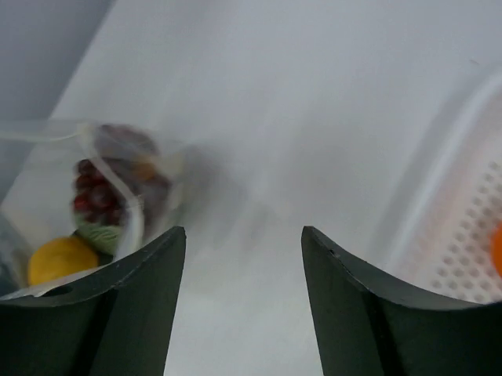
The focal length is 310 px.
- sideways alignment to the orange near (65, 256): Left by 19.5 centimeters
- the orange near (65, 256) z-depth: 32.7 centimeters
